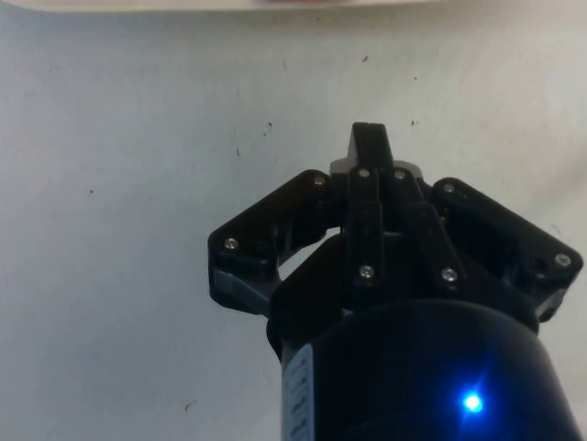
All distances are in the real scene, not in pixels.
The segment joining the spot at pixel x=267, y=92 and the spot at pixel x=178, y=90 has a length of 62 mm.
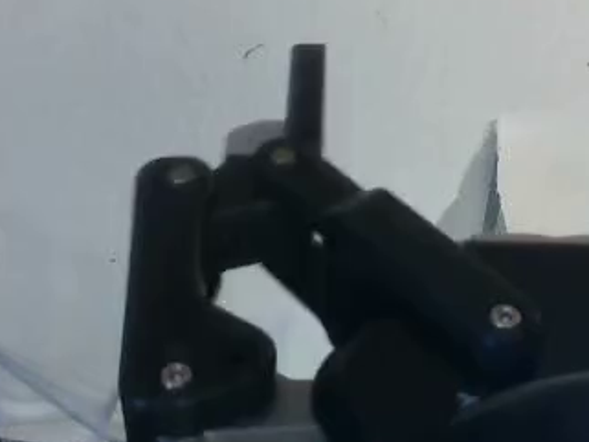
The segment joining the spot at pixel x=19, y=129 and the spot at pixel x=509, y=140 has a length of 312 mm.
